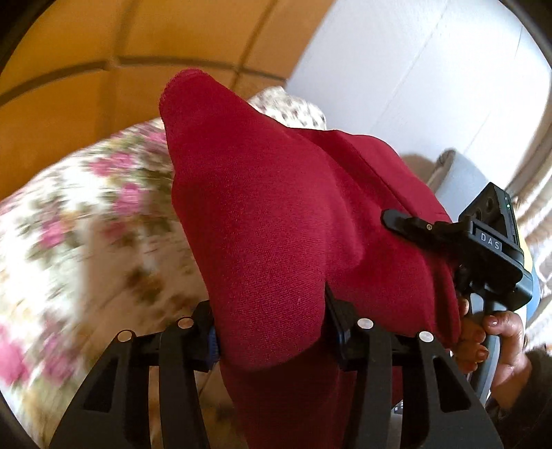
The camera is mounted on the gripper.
How far away from the viewer does point x=200, y=319 sit? Tell me briefly.
Approximately 8.1cm.
Tell me the distance between the camera and point x=195, y=95. Tell me briefly.
Roughly 12.2cm.
Checking: how far is point x=408, y=159 from my camera right now? Answer in a sentence.
Its depth is about 82.3cm.
Determine whether point x=214, y=52 is positioned farther from the camera than point x=187, y=222. Reply YES or NO.
YES.
